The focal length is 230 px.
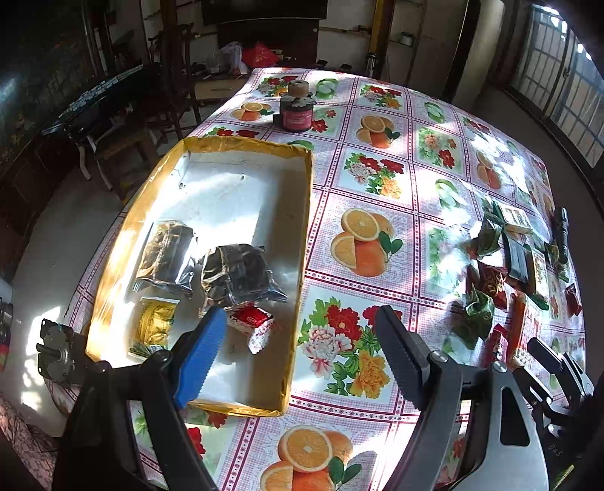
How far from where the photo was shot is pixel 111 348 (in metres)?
0.155

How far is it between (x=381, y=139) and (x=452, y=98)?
5.975 ft

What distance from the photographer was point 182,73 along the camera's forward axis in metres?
1.059

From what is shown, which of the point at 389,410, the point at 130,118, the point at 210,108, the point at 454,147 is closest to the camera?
the point at 389,410

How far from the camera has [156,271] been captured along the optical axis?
7.47 inches

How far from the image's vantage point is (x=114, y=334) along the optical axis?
0.164m

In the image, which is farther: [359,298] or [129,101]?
[129,101]

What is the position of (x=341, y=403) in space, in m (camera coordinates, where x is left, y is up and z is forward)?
(-0.036, -0.131, 0.164)

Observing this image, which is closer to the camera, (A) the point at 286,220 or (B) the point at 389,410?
(B) the point at 389,410

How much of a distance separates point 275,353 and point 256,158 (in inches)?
9.47

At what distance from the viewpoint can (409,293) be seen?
0.220 meters

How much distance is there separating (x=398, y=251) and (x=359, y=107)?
316mm

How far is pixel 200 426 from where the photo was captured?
0.143 metres

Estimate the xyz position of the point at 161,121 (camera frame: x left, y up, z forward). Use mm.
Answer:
(1167, 1073, 1485)

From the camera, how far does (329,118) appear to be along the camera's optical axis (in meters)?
0.383

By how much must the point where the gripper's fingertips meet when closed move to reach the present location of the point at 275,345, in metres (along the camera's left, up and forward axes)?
(0.020, -0.047, 0.056)

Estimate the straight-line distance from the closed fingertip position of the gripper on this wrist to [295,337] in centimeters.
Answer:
4.5

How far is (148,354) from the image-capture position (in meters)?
0.162

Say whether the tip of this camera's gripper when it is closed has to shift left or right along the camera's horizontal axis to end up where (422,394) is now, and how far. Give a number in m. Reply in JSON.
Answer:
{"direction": "right", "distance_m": 0.042}

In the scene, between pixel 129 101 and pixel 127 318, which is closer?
pixel 127 318

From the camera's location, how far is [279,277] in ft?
0.729

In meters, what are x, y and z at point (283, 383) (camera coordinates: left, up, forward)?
(0.012, -0.096, 0.148)

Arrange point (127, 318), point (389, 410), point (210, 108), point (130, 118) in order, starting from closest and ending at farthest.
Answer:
point (389, 410), point (127, 318), point (130, 118), point (210, 108)

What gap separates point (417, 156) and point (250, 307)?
35.9cm

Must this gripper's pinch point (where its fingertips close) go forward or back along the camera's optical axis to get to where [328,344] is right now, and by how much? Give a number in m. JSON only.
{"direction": "forward", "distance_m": 0.062}

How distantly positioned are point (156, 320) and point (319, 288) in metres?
0.154

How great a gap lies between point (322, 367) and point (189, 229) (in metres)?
0.184
